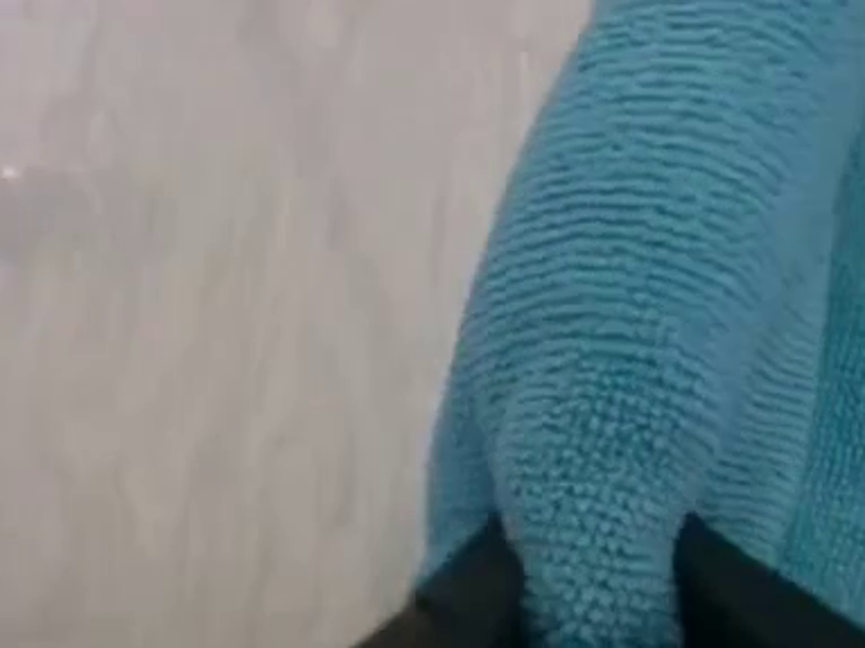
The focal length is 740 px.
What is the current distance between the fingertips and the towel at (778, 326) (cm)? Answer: It measures 4.0 cm.
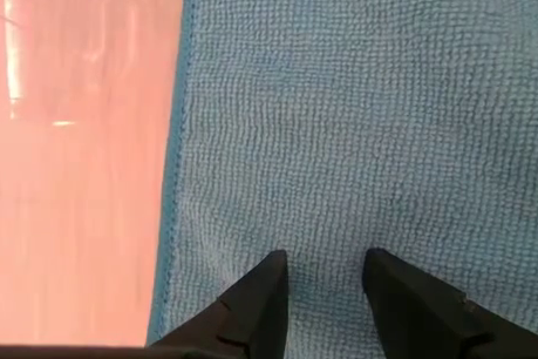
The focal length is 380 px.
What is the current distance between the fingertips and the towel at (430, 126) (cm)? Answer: It measures 5.1 cm.
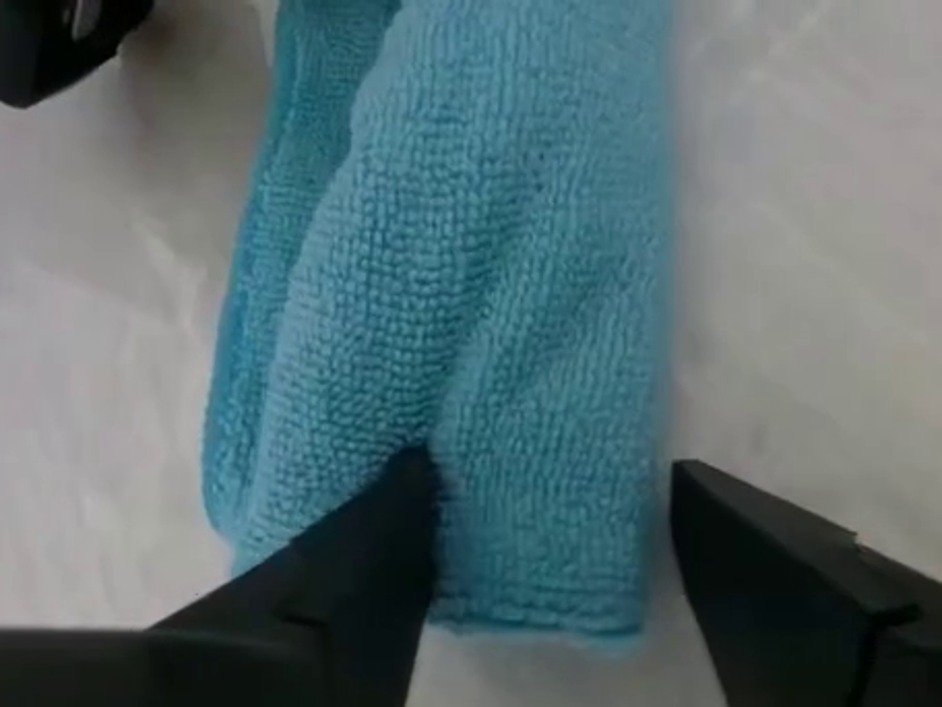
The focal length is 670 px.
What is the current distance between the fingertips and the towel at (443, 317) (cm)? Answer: It measures 3.5 cm.
